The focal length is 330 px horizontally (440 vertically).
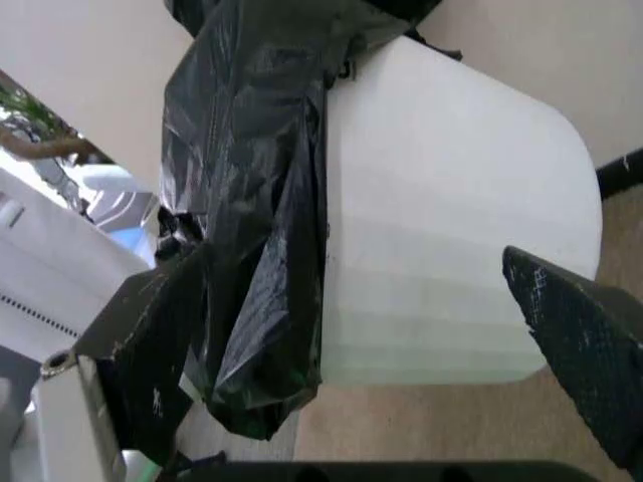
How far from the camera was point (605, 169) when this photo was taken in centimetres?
51.7

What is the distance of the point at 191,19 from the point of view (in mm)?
449
